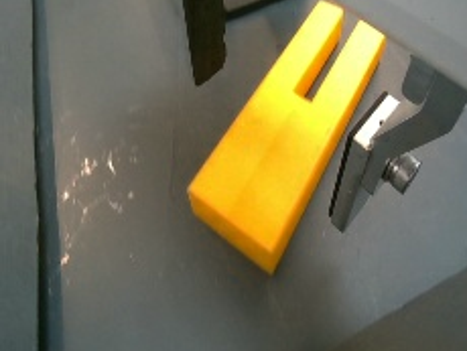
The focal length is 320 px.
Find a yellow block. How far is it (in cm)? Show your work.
Position in the image: (254, 187)
Edges: (246, 107), (330, 155)
Apparent size = √((330 - 246)² + (155 - 107)²) = 97 px
True size ≈ 5.3 cm
Depth = focal length · true size / apparent size = 320 · 5.3 / 97 = 17.5 cm
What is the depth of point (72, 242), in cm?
17.7
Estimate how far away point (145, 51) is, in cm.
24.8
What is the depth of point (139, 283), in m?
0.165
